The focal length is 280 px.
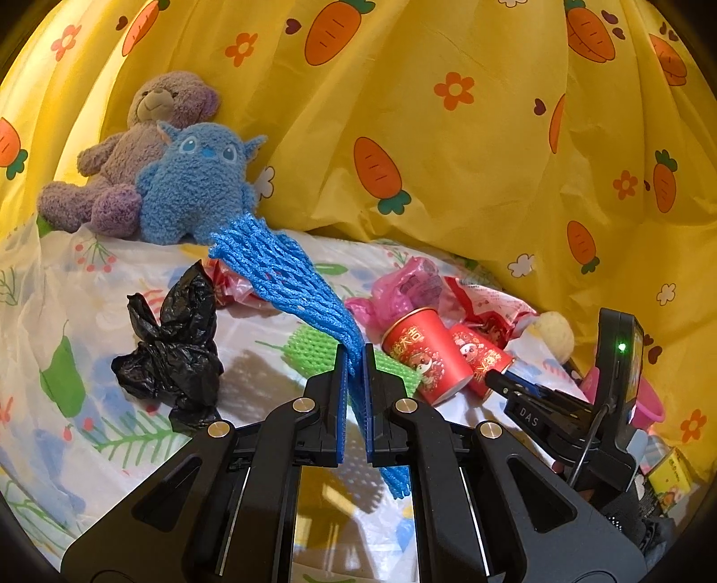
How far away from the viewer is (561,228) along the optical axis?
0.514m

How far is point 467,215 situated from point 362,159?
0.712 ft

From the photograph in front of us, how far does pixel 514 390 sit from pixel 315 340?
0.600 feet

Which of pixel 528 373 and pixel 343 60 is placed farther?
pixel 528 373

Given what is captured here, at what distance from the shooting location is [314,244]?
17.16 inches

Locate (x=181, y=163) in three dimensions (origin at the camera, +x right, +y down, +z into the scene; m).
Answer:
(-0.238, -0.169, 0.292)

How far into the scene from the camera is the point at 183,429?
0.140 m

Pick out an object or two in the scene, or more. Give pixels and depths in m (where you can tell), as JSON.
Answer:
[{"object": "blue foam net", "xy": [287, 278]}, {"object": "black plastic bag", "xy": [175, 350], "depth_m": 0.150}]

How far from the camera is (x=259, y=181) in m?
0.418

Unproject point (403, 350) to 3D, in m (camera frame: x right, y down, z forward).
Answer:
(0.045, 0.059, 0.244)

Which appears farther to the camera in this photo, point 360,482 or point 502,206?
point 502,206

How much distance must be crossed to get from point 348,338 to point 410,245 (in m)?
0.454

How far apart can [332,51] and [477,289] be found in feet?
1.450

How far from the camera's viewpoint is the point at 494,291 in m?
0.297

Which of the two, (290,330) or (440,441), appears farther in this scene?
(290,330)

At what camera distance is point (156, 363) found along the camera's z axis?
143 mm

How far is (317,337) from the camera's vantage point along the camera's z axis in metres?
0.243

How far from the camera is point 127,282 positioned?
224 millimetres
